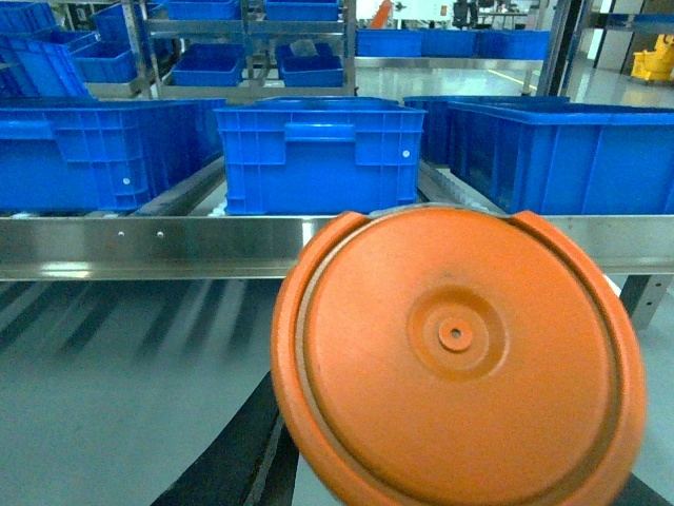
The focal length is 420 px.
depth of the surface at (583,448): 6.5 cm
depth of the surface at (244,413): 7.3 cm
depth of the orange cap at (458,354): 6.7 cm
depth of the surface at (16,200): 67.6 cm
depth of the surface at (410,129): 62.8 cm
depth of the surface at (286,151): 62.6 cm
